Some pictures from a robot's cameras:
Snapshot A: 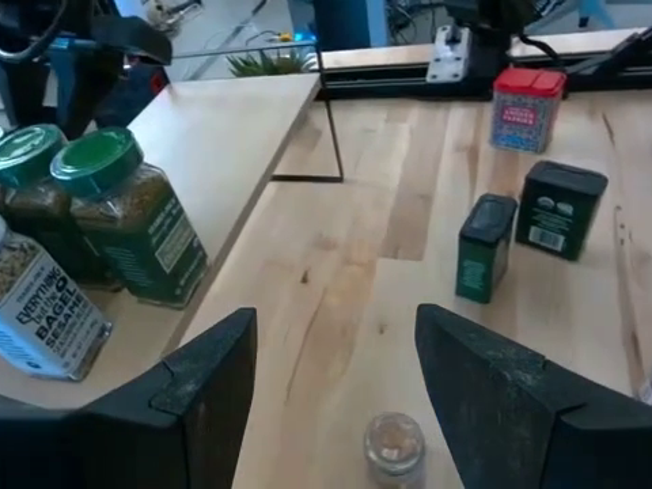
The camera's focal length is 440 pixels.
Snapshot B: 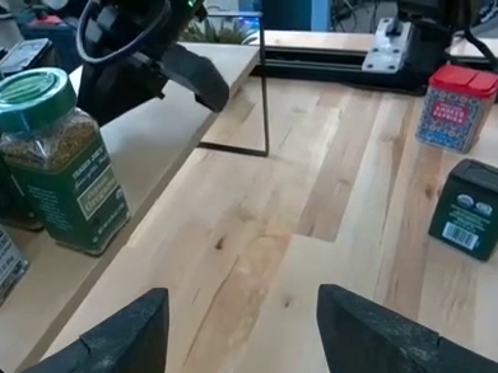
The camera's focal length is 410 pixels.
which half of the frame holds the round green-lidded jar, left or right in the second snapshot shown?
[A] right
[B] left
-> B
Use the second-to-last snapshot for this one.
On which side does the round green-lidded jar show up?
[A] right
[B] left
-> B
